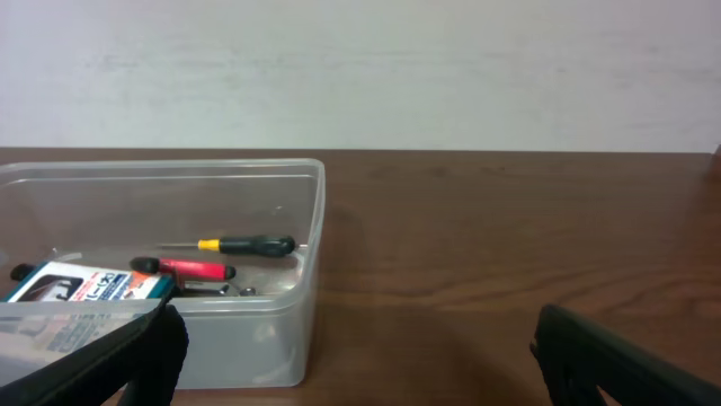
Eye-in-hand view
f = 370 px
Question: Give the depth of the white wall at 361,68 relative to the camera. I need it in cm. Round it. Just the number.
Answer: 55

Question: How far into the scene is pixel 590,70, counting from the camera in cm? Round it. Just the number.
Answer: 53

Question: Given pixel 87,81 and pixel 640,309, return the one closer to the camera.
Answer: pixel 640,309

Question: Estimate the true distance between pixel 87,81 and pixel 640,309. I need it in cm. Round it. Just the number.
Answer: 78

